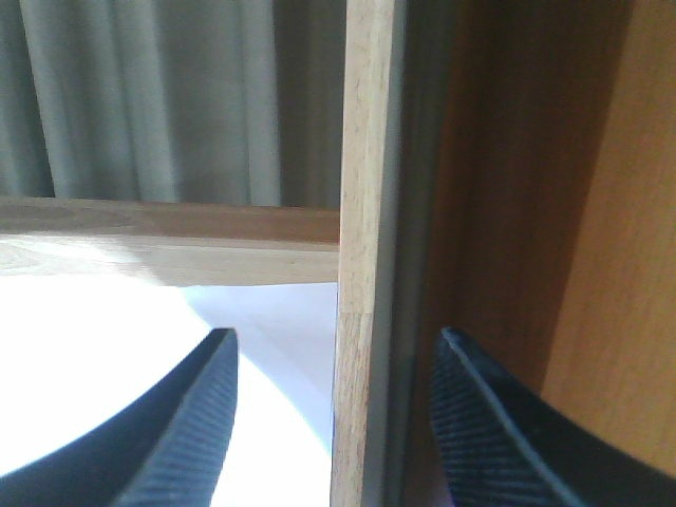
Would the spot at (80, 194) be farther from the viewpoint than the spot at (204, 435)?
[a] No
[b] Yes
=> b
From where the camera sits, does the spot at (100, 116) lie nearer than the spot at (538, 490)?
[a] Yes
[b] No
=> b
Which sits further from the lens, the spot at (555, 415) or the spot at (70, 26)?
[a] the spot at (555, 415)
[b] the spot at (70, 26)
=> b
distance from the spot at (555, 415) to the spot at (70, 26)?
[a] 34 cm
[b] 66 cm
=> b
Say the depth of the spot at (190, 67).
[a] 98 cm
[b] 60 cm
=> b
